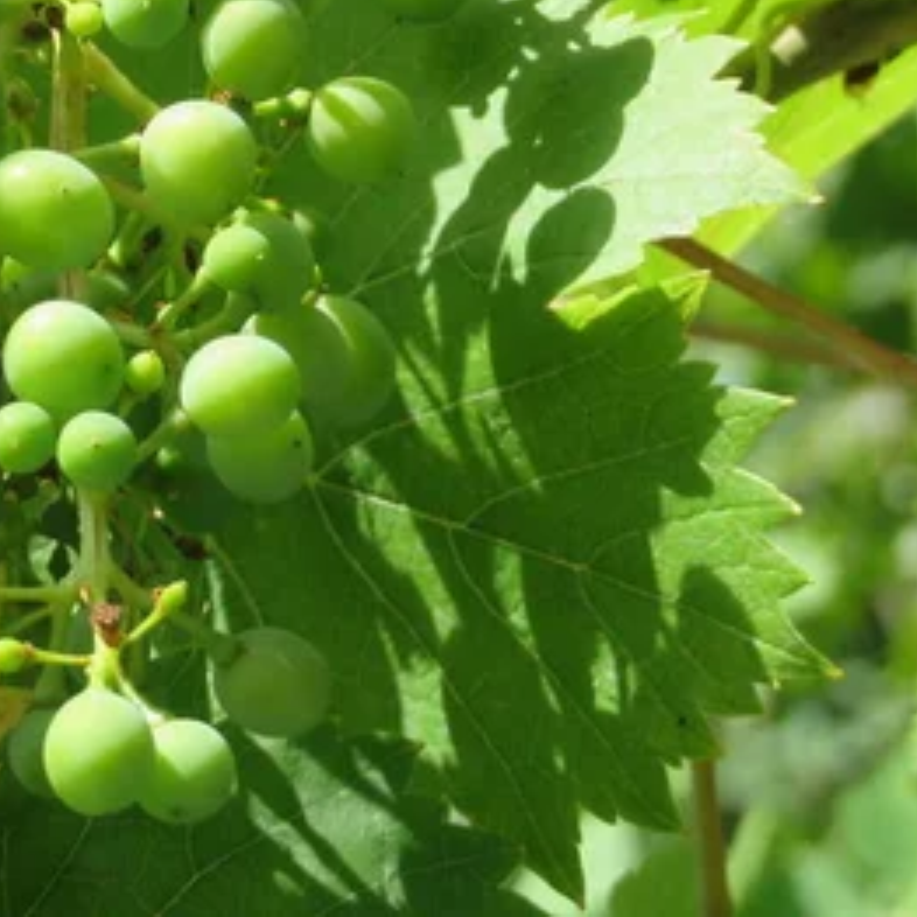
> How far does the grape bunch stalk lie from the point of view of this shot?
38.8cm
